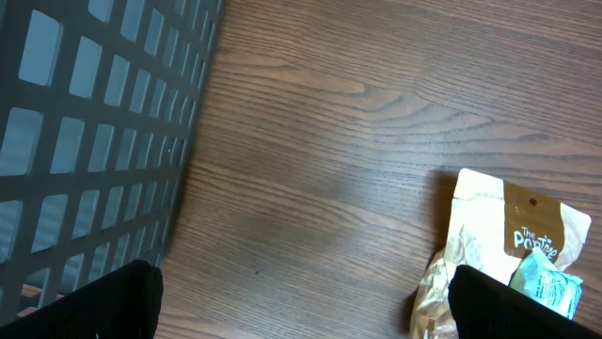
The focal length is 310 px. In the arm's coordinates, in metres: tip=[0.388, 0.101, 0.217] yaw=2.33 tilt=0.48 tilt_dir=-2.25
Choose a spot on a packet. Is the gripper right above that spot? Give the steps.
Packet: pixel (550, 286)
Where the gripper would land: (315, 206)
Gap right in the picture ≈ 0.185 m
Gap up in the picture ≈ -0.053 m
Picture right, in the arm's axes = (cos(yaw), sin(yaw)) = (cos(2.33), sin(2.33)) = (-0.688, 0.725)
Picture up, in the arm's axes = (-sin(yaw), cos(yaw)) = (-0.725, -0.688)
Move = gap right * picture right + gap up * picture up = 0.185 * (-0.688, 0.725) + (-0.053) * (-0.725, -0.688) = (-0.089, 0.171) m
Goal = tip + move = (0.388, 0.101) + (-0.089, 0.171) = (0.299, 0.272) m
Length of the move = sqrt((-0.089)^2 + 0.171^2) = 0.193 m
Lined up (within 0.02 m)? 0.193 >= 0.02, so no
